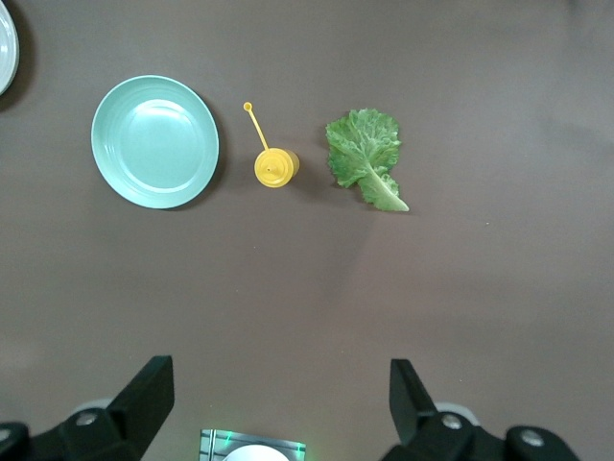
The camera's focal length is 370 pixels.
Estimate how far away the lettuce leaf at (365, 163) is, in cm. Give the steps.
Actual span ~ 14.1 cm
Edges: (359, 110), (370, 203)
Apparent span = sqrt((370 - 359)**2 + (203 - 110)**2) = 94 px
Depth = focal length * actual span / apparent span = 370 * 14.1 / 94 = 55.5 cm
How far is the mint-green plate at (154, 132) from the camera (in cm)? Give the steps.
Actual span ~ 19.8 cm
Edges: (154, 76), (154, 207)
Apparent span = 207 - 76 = 131 px
Depth = focal length * actual span / apparent span = 370 * 19.8 / 131 = 55.9 cm
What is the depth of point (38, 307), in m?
0.651
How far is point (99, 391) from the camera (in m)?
0.679
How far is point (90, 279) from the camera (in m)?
0.638
